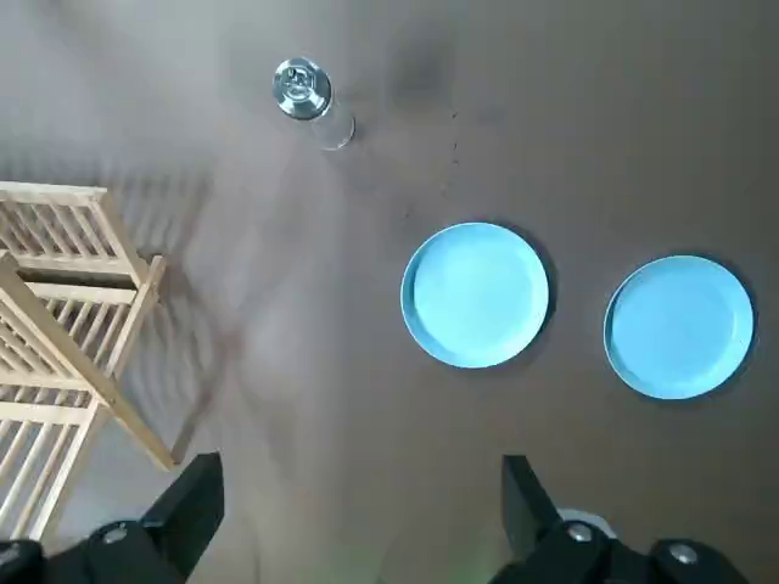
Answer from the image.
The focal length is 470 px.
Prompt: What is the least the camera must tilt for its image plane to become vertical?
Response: approx. 82°

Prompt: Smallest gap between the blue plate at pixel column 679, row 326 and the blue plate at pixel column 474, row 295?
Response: approx. 3 inches

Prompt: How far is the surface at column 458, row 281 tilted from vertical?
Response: approx. 90°

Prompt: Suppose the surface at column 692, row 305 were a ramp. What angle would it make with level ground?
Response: approx. 1°

